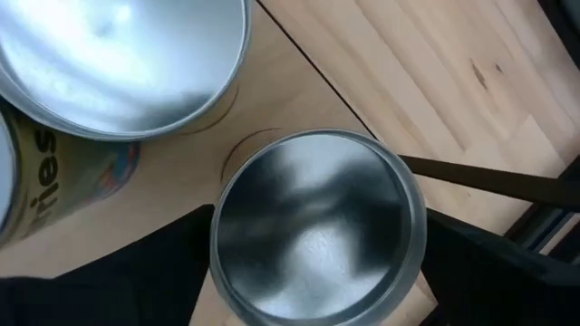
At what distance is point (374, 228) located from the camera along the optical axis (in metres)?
0.096

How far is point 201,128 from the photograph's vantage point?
0.565 ft

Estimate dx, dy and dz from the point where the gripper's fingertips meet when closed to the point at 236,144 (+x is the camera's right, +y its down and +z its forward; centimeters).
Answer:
(-4.2, -3.1, 6.7)

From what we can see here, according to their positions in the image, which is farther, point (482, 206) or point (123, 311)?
point (482, 206)

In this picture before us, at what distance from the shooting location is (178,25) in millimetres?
76

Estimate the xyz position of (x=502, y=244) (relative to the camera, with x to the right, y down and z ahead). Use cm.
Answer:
(5.3, 2.0, 7.2)

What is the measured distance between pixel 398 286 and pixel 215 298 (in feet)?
0.427

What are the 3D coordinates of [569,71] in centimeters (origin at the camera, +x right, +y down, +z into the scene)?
(26.2, -8.8, 27.1)

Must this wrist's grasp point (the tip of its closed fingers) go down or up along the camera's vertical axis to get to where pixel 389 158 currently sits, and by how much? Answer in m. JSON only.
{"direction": "up", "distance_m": 0.020}

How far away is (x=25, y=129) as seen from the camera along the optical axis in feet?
0.239

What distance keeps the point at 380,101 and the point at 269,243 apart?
185 millimetres

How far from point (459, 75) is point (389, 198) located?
0.213 meters

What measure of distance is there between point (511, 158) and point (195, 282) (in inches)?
11.82

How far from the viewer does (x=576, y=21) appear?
0.252m

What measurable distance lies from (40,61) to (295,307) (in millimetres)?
101

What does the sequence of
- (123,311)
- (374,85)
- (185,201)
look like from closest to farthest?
(123,311), (185,201), (374,85)

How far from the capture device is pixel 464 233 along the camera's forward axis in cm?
8.0

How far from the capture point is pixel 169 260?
0.071 m

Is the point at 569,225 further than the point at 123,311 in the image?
Yes

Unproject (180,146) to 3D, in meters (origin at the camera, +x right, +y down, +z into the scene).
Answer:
(-0.062, -0.011, 0.171)

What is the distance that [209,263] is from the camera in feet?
0.293

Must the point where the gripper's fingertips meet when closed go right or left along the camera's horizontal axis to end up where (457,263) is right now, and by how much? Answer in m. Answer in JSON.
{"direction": "right", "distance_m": 0.036}

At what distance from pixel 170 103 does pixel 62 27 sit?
31 millimetres

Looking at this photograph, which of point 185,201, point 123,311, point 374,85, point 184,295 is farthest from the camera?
point 374,85

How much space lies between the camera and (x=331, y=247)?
0.097m

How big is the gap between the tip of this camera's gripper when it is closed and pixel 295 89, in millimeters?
95
